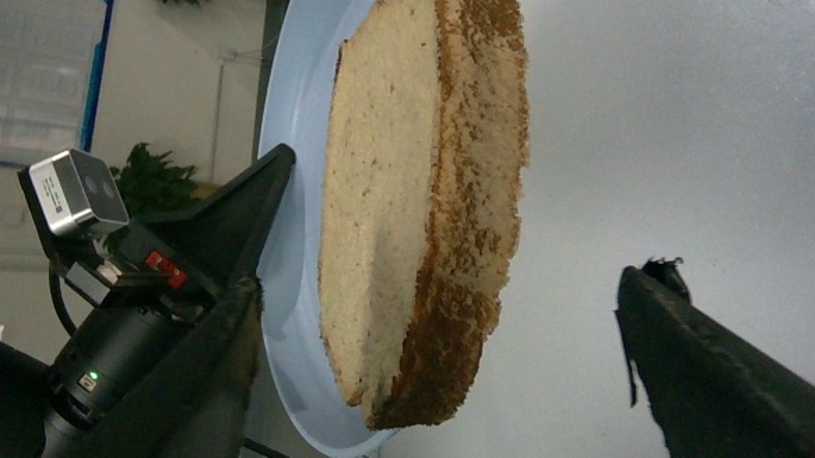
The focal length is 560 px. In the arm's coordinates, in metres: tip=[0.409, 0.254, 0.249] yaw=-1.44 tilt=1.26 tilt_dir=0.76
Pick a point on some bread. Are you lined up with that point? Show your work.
Bread: pixel (428, 130)
Spot straight below the gripper: (413, 283)
Error right in the image ≈ 0.009 m
Error up in the image ≈ 0.026 m
Image right, in the arm's axes = (cos(yaw), sin(yaw)) = (cos(-1.44), sin(-1.44)) = (0.130, -0.991)
Image up, in the arm's axes = (-sin(yaw), cos(yaw)) = (0.991, 0.130)
Move = error right * image right + error up * image up = 0.009 * (0.130, -0.991) + 0.026 * (0.991, 0.130) = (0.027, -0.006) m
Target = tip + move = (0.409, 0.254) + (0.027, -0.006) = (0.436, 0.248) m
Distance to move = sqrt(0.027^2 + (-0.006)^2) = 0.028 m
Lined up (within 0.02 m)? 0.028 >= 0.02, so no
